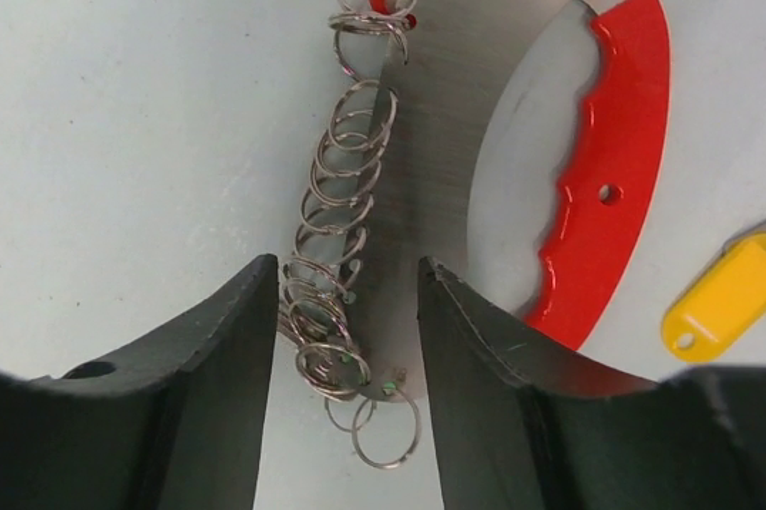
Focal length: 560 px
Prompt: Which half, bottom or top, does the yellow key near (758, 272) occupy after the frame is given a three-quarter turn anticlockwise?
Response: Bottom.

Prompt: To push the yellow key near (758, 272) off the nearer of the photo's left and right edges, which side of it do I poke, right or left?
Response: Left.

